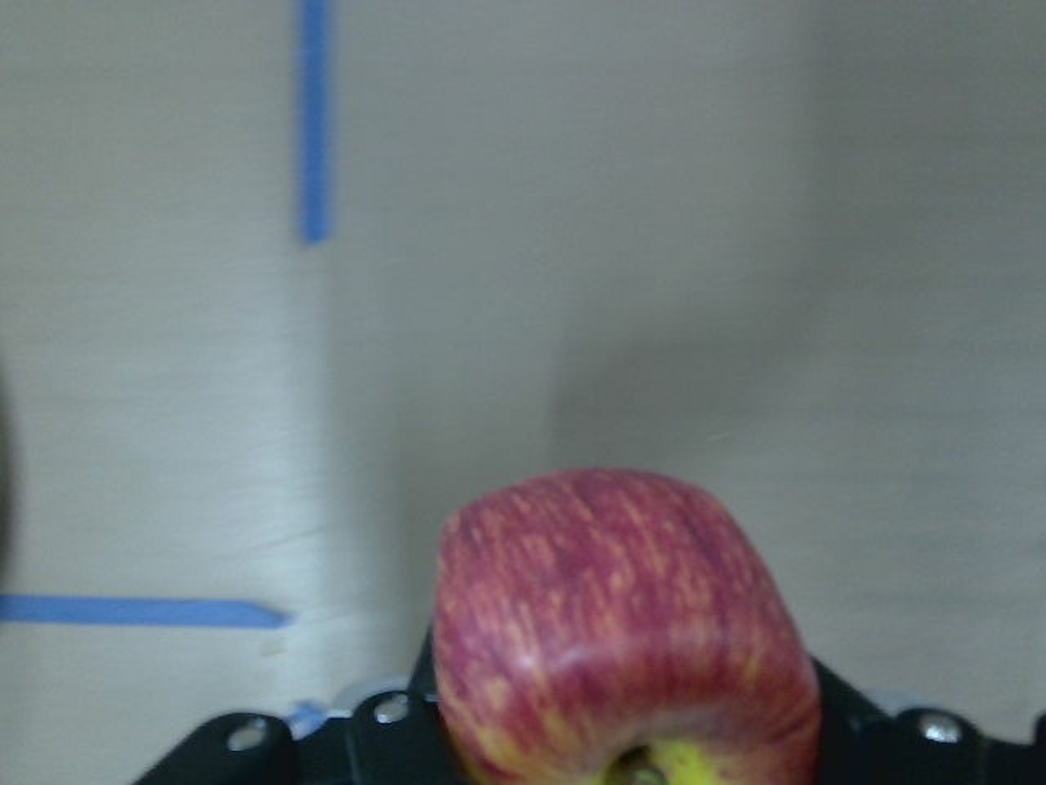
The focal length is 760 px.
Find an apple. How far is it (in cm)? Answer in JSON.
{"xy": [618, 646], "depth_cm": 10.7}
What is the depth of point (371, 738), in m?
0.107
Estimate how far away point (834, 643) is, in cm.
23.6
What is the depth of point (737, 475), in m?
0.230
